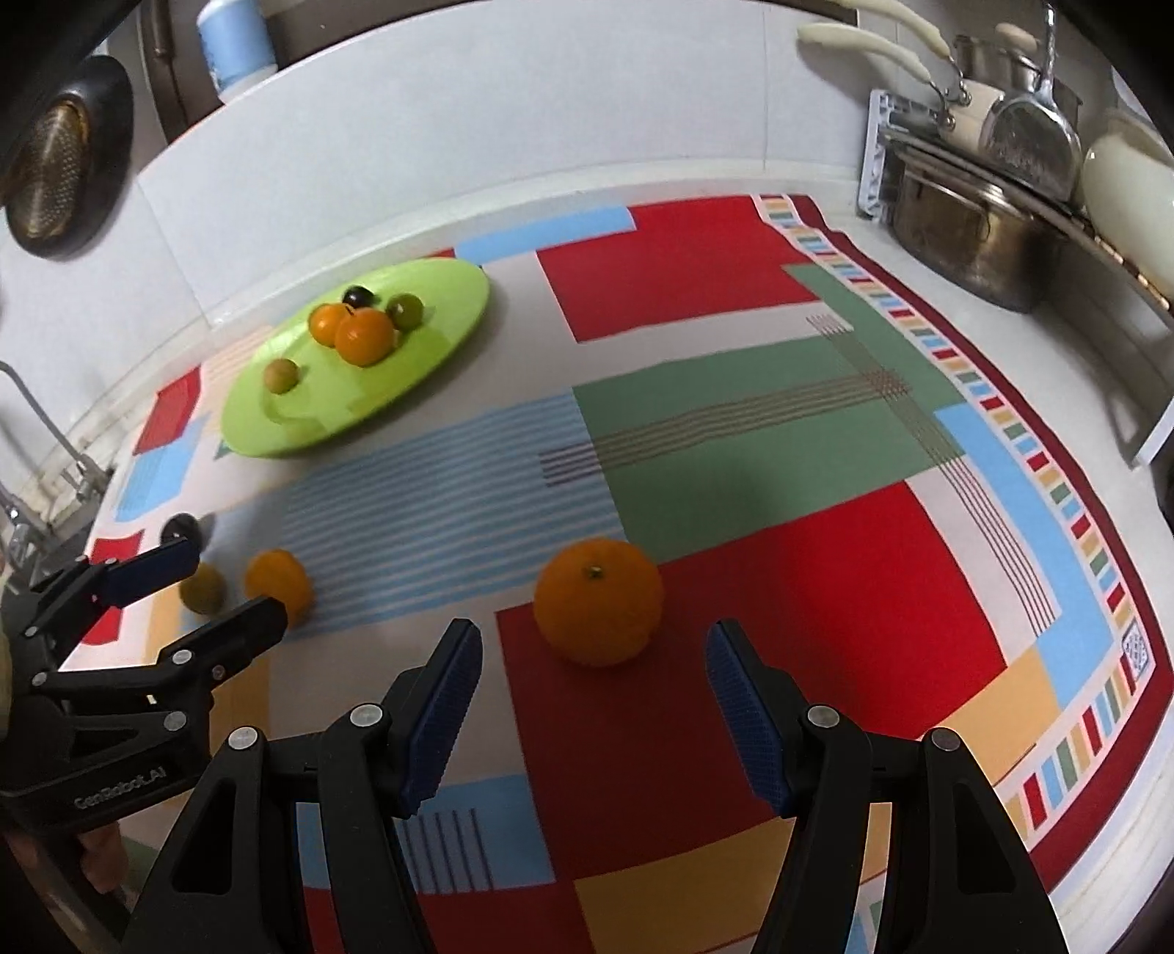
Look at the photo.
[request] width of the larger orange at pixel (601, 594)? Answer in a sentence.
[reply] I'd put it at 0.039 meters.
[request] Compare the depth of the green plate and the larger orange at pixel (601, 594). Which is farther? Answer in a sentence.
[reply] The green plate is the farther one.
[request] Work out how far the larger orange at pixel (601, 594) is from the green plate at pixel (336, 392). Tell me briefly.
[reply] Roughly 0.233 meters in a straight line.
